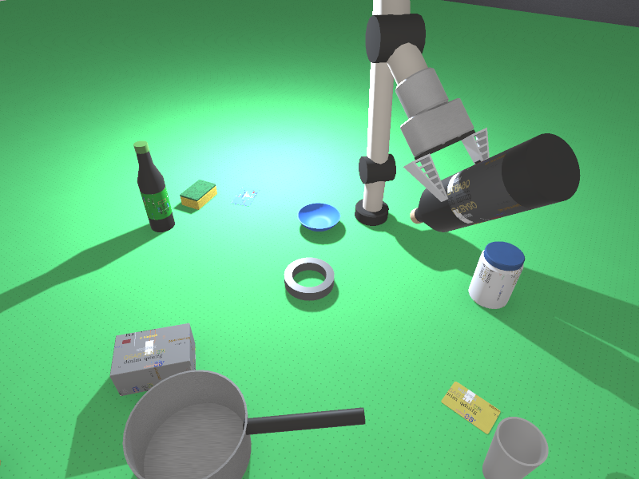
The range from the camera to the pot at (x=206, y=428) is 67.8cm.
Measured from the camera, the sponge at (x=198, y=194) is 113.6cm away.
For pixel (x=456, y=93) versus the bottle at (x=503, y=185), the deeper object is pixel (x=456, y=93).
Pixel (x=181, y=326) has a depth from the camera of 75.9cm.
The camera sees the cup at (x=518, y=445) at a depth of 61.6cm.
